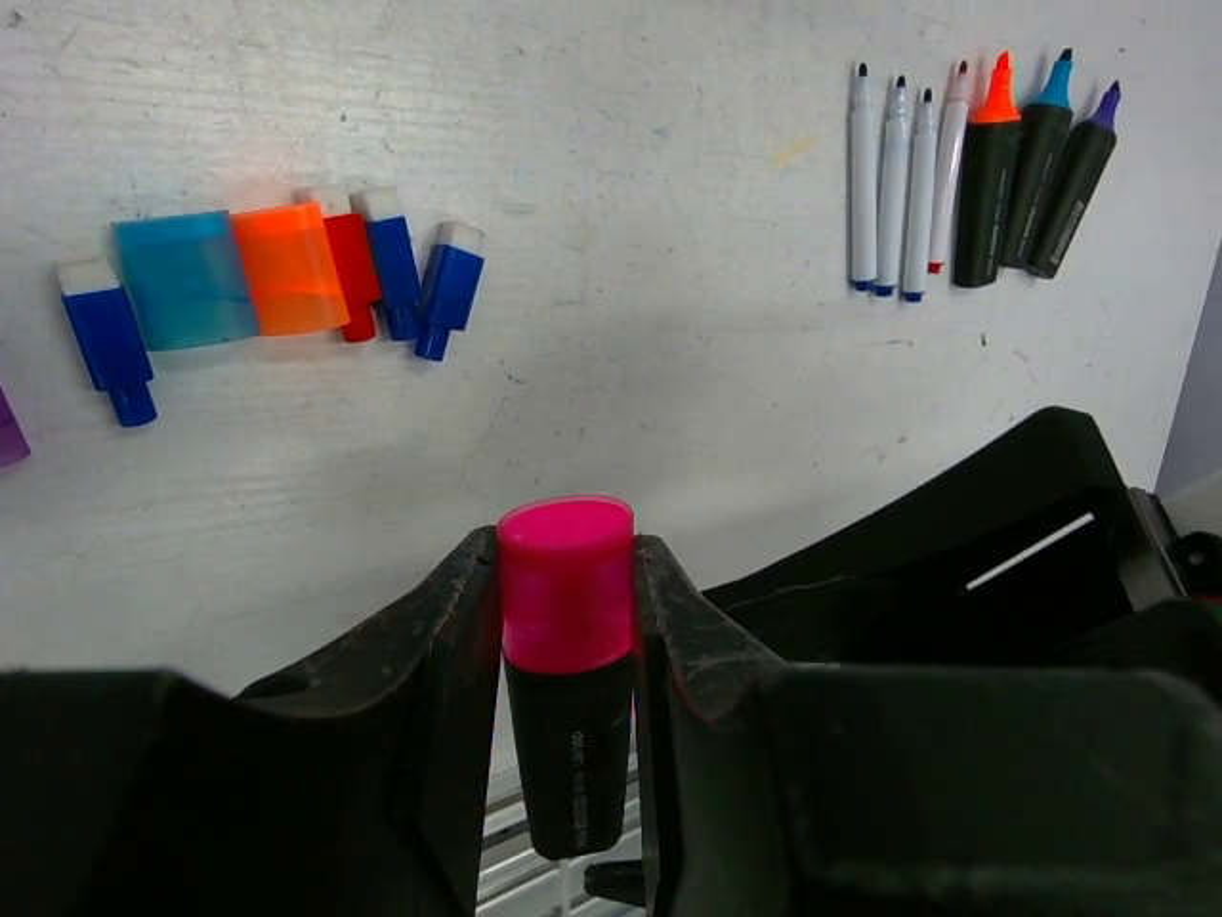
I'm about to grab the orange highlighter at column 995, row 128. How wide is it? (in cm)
2.4
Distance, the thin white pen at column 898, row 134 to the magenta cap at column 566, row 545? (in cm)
26.1
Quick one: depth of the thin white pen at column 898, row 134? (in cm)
30.5
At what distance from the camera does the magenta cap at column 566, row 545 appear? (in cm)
13.6
